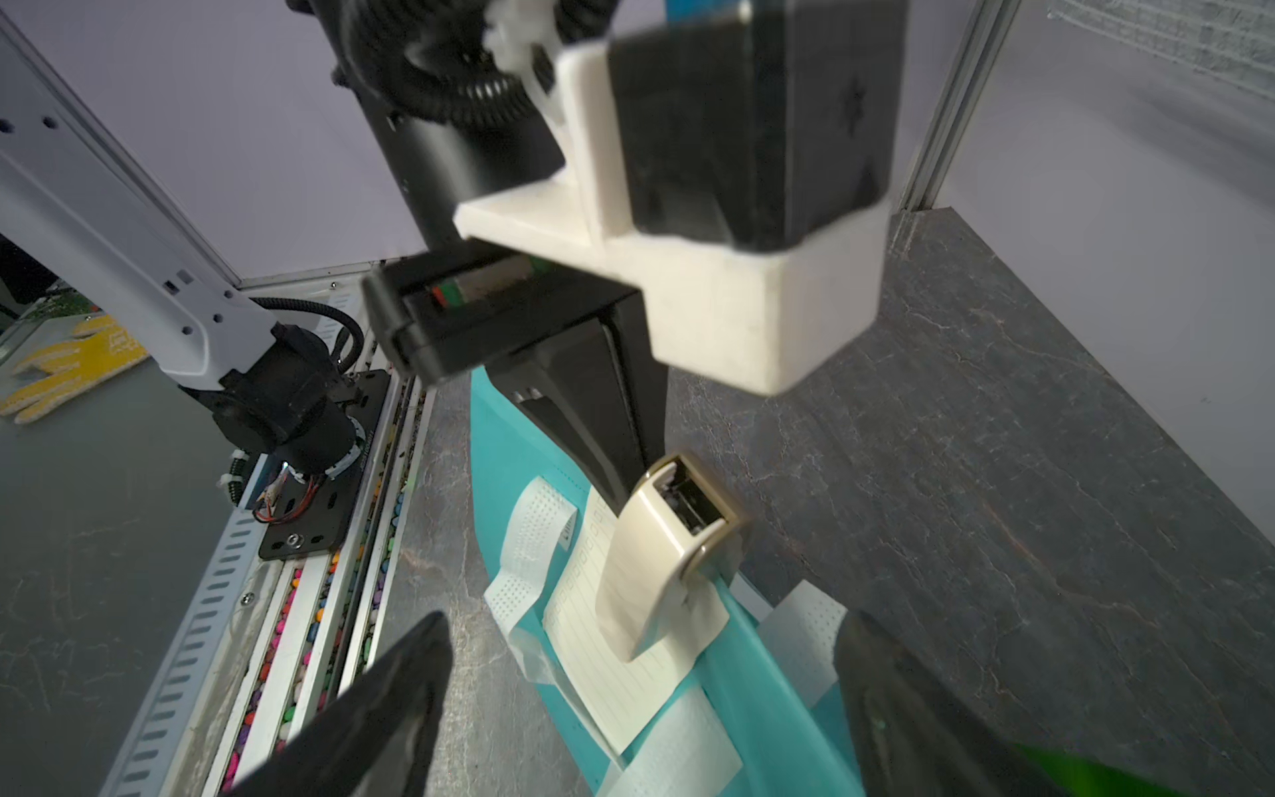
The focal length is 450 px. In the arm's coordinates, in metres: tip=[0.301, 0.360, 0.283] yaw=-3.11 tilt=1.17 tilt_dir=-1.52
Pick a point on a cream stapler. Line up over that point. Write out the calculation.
Cream stapler: at (663, 551)
Spot straight below the gripper: (667, 746)
Gap right in the picture ≈ 0.005 m
Gap up in the picture ≈ 0.025 m
Picture right, in the arm's axes = (cos(yaw), sin(yaw)) = (cos(-3.11), sin(-3.11)) = (-1.000, -0.032)
Picture up, in the arm's axes = (-sin(yaw), cos(yaw)) = (0.032, -1.000)
Move = gap right * picture right + gap up * picture up = 0.005 * (-1.000, -0.032) + 0.025 * (0.032, -1.000) = (-0.004, -0.025) m
Goal = tip + move = (0.301, 0.360) + (-0.004, -0.025) = (0.297, 0.335) m
Length of the move = sqrt((-0.004)^2 + (-0.025)^2) = 0.025 m
Lined up already (within 0.02 m)? 0.025 >= 0.02, so no
